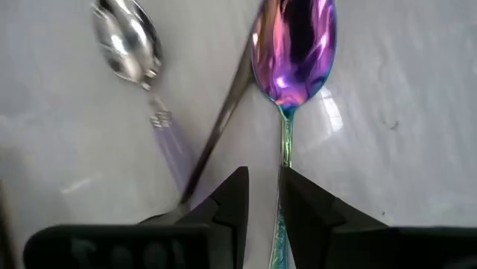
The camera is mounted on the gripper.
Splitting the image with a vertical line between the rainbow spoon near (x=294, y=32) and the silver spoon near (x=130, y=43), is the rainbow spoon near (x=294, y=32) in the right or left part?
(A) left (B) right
B
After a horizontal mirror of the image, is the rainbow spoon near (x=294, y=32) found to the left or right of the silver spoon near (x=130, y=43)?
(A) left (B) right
A
